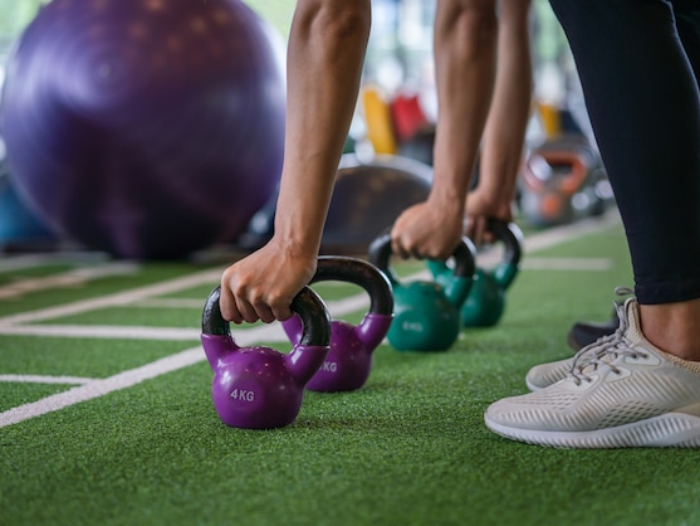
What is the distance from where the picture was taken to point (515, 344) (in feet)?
9.52

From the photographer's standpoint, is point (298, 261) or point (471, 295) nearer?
point (298, 261)

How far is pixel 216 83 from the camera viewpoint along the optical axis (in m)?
4.65

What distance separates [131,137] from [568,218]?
3.51 m

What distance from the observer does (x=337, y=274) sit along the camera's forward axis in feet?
6.72

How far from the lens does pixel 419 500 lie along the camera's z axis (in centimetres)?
151

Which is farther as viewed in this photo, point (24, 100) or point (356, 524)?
point (24, 100)

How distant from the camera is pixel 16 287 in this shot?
14.6 feet

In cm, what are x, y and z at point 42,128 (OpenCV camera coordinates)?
(-133, -58, 470)

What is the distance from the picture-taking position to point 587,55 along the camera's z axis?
1.80m

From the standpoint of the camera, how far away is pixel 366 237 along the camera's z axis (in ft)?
17.2

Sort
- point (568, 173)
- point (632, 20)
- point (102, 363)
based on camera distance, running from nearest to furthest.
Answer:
point (632, 20) → point (102, 363) → point (568, 173)

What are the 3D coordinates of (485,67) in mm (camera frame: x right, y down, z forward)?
(348, -501, 2761)

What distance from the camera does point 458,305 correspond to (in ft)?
9.54

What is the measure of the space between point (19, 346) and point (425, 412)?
1.39m

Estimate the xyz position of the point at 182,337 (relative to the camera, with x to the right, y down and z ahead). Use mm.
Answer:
(-479, 214, 3100)

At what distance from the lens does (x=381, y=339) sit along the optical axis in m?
2.31

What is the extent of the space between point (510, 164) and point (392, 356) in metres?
0.73

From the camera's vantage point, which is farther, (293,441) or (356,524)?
(293,441)

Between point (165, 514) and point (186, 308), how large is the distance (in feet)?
7.49

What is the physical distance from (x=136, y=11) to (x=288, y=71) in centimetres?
292

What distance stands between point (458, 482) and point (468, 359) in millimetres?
1097

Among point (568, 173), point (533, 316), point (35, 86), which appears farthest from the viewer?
point (568, 173)
